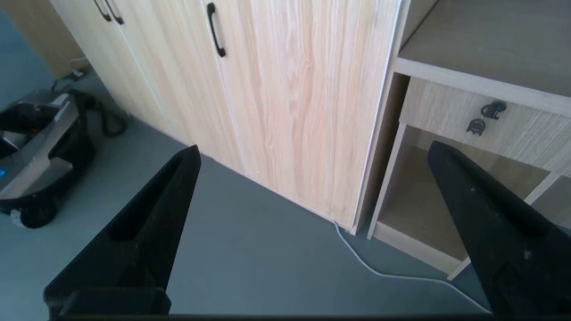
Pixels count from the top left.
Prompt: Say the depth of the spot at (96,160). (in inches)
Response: 51.3 inches

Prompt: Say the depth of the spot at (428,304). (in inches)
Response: 36.0 inches

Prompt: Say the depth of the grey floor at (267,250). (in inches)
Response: 40.4 inches

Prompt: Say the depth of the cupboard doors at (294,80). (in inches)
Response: 25.9 inches

